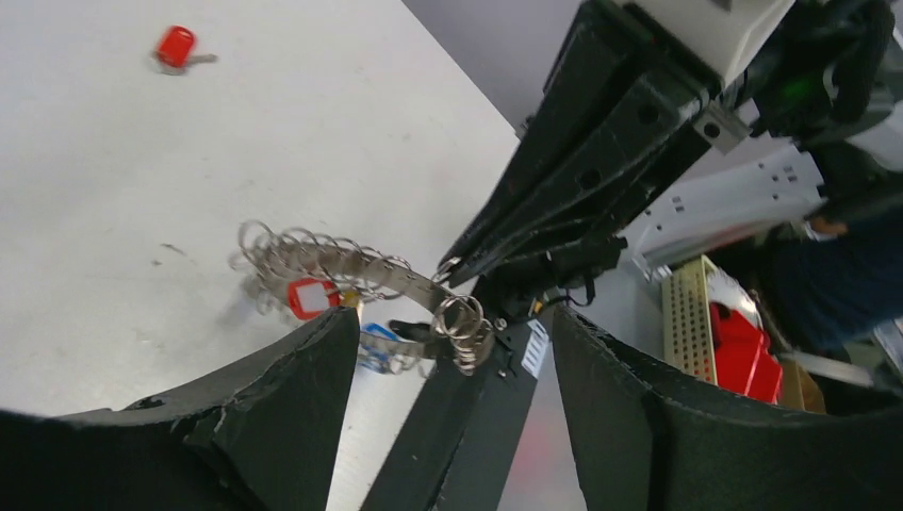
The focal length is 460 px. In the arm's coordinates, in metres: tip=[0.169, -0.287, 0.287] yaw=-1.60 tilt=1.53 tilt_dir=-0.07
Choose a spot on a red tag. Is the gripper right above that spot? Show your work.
Red tag: at (177, 43)
Spot straight below the gripper: (213, 459)
Offset right in the picture ≈ -0.138 m
Offset up in the picture ≈ 0.306 m
Picture right, in the arm's axes = (cos(yaw), sin(yaw)) = (cos(-1.60), sin(-1.60)) = (-0.029, -1.000)
Picture up, in the arm's axes = (-sin(yaw), cos(yaw)) = (1.000, -0.029)
Move = offset right * picture right + offset up * picture up = -0.138 * (-0.029, -1.000) + 0.306 * (1.000, -0.029) = (0.310, 0.129) m
New position = tip + move = (0.169, -0.287) + (0.310, 0.129) = (0.479, -0.158) m
Distance to move = sqrt(0.310^2 + 0.129^2) = 0.336 m
Lined up (within 0.02 m)? 0.336 >= 0.02, so no
